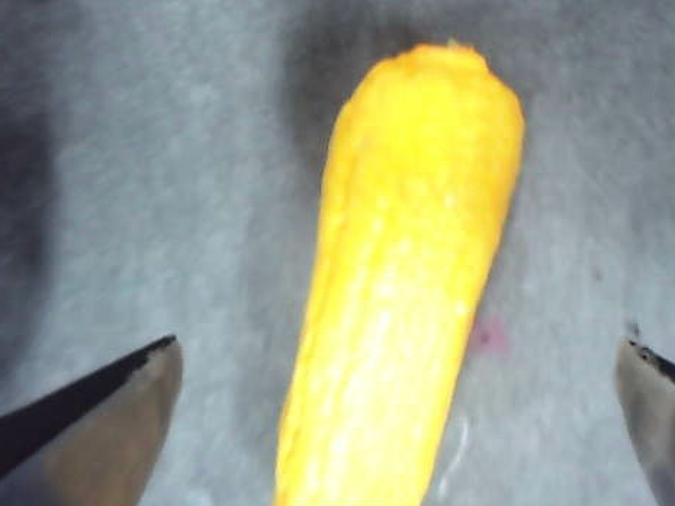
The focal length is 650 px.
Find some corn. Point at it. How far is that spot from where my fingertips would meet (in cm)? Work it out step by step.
Where the fingertips would meet: at (416, 385), depth: about 12.3 cm
Corn: at (414, 245), depth: about 13.4 cm
Forward = object depth - fingertip depth = 13.4 - 12.3 = 1.1 cm
Right of the fingertips: about 0.0 cm
Down from the fingertips: about -2.6 cm
Distance = sqrt(forward^2 + right^2 + down^2) = sqrt(1.1^2 + 0.0^2 + (-2.6)^2) = 2.8 cm
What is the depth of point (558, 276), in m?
0.167
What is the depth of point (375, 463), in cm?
14.2
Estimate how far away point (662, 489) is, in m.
0.117
